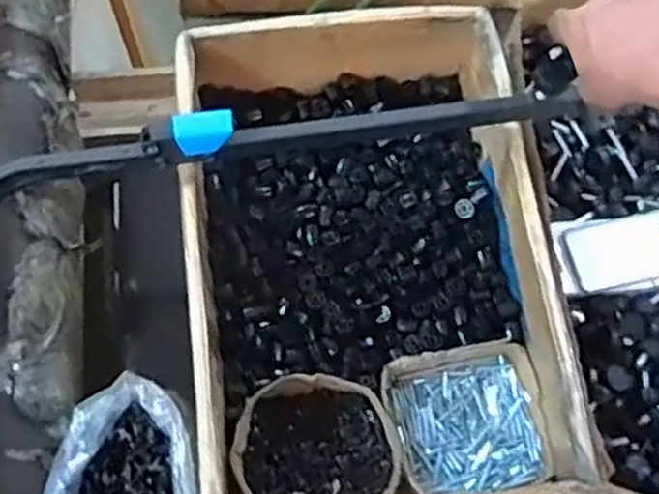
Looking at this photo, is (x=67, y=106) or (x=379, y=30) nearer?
(x=67, y=106)

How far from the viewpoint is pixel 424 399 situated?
830 millimetres

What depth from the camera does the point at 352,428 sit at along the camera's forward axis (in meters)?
0.807

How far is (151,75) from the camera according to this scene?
106.9 cm

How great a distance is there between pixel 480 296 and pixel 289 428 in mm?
255

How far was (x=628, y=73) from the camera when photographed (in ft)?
1.884

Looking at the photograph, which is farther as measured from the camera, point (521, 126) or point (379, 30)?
point (379, 30)

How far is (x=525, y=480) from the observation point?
0.772 m

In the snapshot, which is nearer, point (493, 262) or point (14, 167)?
point (14, 167)

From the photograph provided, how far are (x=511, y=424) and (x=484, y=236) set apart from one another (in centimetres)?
21.0

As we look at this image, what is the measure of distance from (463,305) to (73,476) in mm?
441

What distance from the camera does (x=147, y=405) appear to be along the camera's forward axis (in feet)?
2.309

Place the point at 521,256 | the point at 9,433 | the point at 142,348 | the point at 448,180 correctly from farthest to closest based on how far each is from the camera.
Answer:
the point at 142,348
the point at 448,180
the point at 521,256
the point at 9,433

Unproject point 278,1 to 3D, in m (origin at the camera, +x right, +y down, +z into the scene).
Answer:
(-0.124, -0.586, 1.829)

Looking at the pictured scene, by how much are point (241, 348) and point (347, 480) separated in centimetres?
18.5

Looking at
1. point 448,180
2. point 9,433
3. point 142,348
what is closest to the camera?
point 9,433

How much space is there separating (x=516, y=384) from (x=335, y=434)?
0.203 meters

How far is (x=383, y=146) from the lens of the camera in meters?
0.940

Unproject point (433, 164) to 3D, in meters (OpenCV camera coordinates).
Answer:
(0.123, -0.098, 0.923)

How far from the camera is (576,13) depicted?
2.060 ft

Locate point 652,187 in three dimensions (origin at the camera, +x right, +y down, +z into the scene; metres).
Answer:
(0.381, -0.070, 0.928)

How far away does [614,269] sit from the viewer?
2.809 ft

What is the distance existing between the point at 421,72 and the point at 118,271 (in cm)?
46.9
